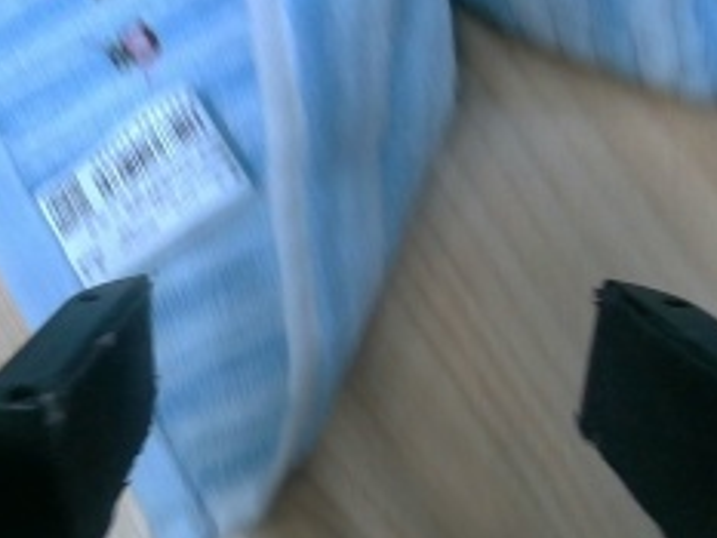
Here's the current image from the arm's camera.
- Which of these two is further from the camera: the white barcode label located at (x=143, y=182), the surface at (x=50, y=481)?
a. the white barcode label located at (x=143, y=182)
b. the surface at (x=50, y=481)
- a
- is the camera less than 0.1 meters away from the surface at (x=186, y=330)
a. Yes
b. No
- b
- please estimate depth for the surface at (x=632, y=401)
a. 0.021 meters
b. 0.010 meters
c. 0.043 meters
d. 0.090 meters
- d
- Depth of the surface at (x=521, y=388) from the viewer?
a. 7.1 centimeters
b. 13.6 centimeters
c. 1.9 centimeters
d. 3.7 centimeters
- b
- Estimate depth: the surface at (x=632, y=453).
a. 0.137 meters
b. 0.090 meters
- b
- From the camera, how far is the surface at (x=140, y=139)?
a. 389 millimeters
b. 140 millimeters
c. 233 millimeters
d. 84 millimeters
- b
